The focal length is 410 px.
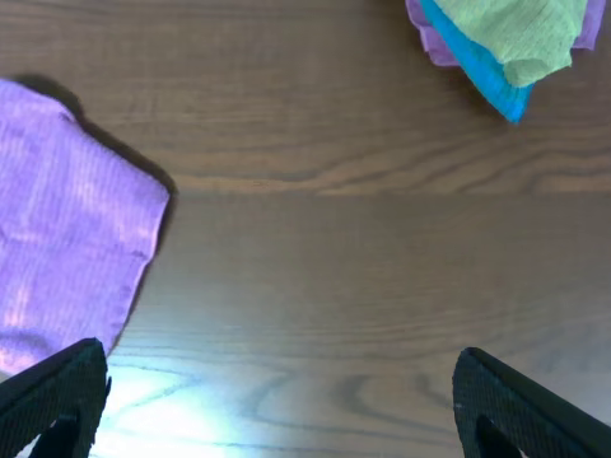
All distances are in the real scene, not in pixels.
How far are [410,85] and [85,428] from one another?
43.3 centimetres

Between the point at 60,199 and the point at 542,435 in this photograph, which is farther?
the point at 60,199

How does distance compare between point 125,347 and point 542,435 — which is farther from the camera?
point 125,347

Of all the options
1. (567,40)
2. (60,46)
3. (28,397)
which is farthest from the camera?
(60,46)

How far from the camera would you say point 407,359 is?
41.6 centimetres

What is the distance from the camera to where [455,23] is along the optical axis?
40.6 centimetres

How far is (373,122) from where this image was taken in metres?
0.43

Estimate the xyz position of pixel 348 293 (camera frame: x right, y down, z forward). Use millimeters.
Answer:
(42, 64, 418)

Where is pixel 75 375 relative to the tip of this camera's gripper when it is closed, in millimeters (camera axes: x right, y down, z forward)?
(-39, -5, -15)

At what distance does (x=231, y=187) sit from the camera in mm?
420

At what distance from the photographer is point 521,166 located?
17.26 inches

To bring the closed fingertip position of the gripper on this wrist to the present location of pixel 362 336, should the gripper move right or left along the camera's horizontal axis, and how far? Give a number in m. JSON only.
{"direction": "right", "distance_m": 0.062}

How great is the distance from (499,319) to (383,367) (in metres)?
0.12

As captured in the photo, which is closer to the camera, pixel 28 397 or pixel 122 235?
pixel 28 397

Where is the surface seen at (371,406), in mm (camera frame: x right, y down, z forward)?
(64, 174, 410)

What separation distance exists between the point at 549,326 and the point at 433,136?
8.76 inches

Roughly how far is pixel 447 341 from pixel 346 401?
11.6 cm

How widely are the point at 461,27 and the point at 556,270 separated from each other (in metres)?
0.26

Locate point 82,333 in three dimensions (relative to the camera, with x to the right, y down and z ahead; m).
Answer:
(-0.221, 0.104, 0.393)

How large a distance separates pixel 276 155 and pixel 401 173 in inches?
5.09

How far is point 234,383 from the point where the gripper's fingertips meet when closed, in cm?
33.7

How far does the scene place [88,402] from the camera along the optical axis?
85 millimetres

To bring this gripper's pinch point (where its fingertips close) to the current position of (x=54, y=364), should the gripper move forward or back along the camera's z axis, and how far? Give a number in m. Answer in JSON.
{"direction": "back", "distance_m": 0.019}

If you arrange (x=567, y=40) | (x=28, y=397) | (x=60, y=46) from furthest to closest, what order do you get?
(x=60, y=46) → (x=567, y=40) → (x=28, y=397)

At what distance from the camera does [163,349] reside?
0.40 meters

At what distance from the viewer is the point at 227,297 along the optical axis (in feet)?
1.35

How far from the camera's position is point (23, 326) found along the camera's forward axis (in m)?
0.39
